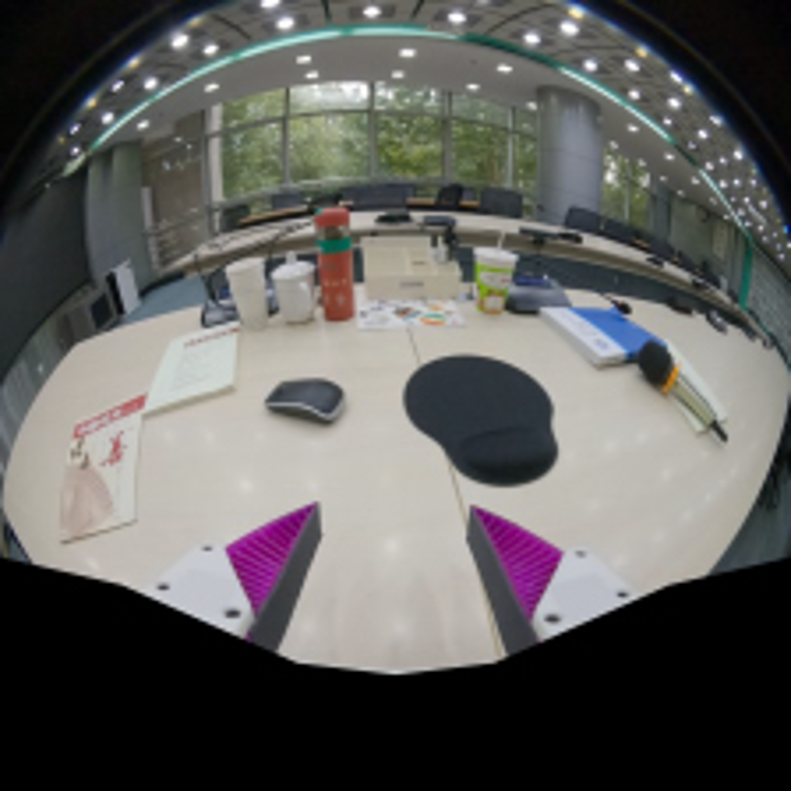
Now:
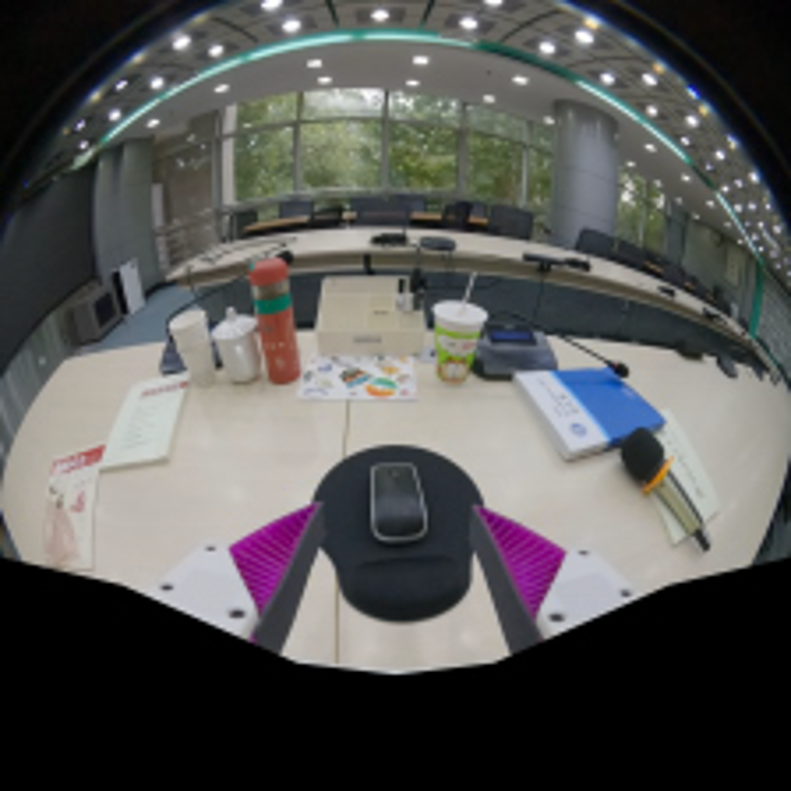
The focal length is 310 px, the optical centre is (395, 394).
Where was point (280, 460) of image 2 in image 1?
[360, 373]
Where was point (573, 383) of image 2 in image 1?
[588, 315]
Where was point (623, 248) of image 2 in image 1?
[610, 227]
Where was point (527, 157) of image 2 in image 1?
[512, 141]
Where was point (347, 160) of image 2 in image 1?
[329, 154]
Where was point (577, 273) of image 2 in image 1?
[570, 245]
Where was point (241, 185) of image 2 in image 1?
[226, 184]
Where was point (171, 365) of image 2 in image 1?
[216, 317]
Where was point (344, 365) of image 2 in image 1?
[393, 305]
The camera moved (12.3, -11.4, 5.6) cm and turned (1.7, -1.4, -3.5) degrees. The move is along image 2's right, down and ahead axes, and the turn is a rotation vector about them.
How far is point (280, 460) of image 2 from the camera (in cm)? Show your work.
In image 1: (360, 373)
Lens distortion: too large to triangulate
Estimated depth ~ 40.8 cm
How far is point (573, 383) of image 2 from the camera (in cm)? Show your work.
In image 1: (588, 315)
Lens distortion: too large to triangulate
Estimated depth ~ 53.8 cm
